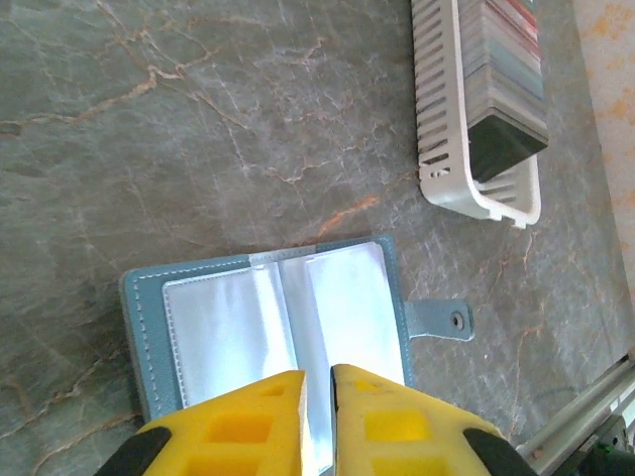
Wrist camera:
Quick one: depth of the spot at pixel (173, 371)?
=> approx. 13.7 cm
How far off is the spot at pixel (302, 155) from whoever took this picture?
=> approx. 20.6 cm
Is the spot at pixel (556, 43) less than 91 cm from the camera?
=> yep
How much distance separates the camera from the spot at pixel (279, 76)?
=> approx. 20.3 cm
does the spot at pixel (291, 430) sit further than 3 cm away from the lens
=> yep
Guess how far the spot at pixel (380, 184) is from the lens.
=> approx. 24.2 cm
